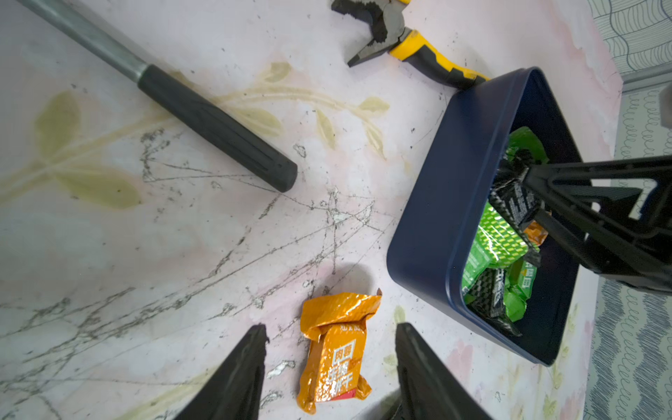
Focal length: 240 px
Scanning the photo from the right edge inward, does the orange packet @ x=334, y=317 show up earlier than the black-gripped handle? Yes.
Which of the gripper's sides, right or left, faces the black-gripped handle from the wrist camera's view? Left.
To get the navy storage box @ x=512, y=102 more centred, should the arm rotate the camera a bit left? No.
